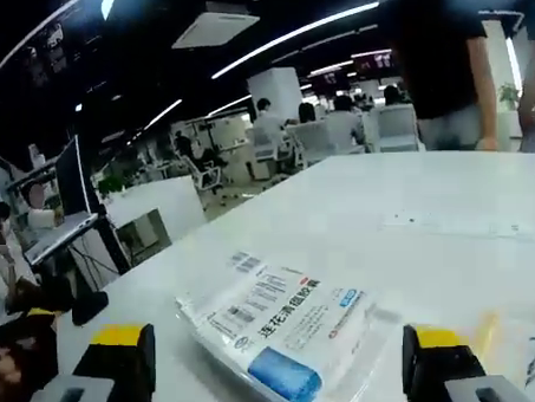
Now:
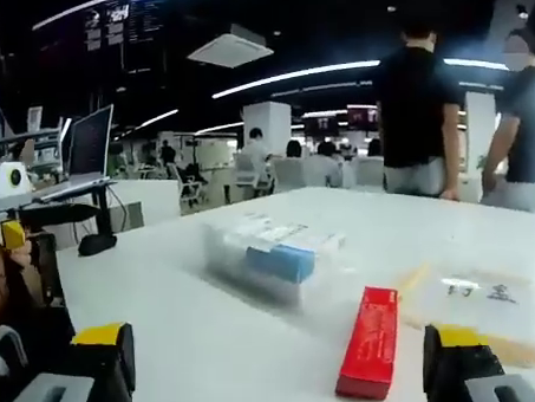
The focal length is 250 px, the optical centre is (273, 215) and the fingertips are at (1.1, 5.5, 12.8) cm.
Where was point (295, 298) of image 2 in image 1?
out of view
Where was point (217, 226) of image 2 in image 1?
[202, 290]
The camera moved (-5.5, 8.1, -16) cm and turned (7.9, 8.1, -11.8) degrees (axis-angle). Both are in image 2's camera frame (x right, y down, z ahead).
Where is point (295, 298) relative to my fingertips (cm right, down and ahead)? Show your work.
Same point in image 1: out of view, so can't triangulate
Depth ≈ 28.0 cm
Right of the camera ≈ 2.7 cm
Down from the camera ≈ 9.7 cm
Offset = (right, down, depth) − fingertips = (2.7, 9.7, 28.0) − (1.1, 5.5, 12.8) = (1.6, 4.2, 15.2) cm
Between the fingers? no
